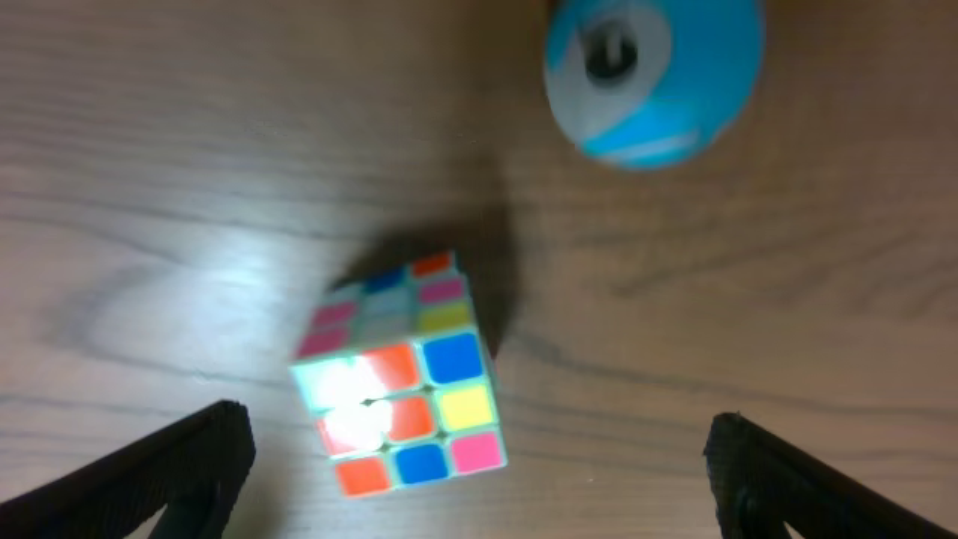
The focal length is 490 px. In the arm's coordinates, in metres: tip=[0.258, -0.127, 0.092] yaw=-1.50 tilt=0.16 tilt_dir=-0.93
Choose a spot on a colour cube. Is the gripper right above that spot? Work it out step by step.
Colour cube: at (391, 369)
Where the gripper would land: (453, 334)
Error right in the image ≈ -0.018 m
Error up in the image ≈ -0.012 m
Image right, in the arm's axes = (cos(yaw), sin(yaw)) = (cos(-1.50), sin(-1.50)) = (0.071, -0.997)
Image up, in the arm's axes = (-sin(yaw), cos(yaw)) = (0.997, 0.071)
Move = error right · image right + error up · image up = -0.018 · (0.071, -0.997) + (-0.012) · (0.997, 0.071) = (-0.013, 0.017) m
Target = tip + move = (0.258, -0.127) + (-0.013, 0.017) = (0.245, -0.110) m
Distance to move = √((-0.013)² + 0.017²) = 0.021 m
Lined up (within 0.02 m)? 0.021 ≥ 0.02, so no
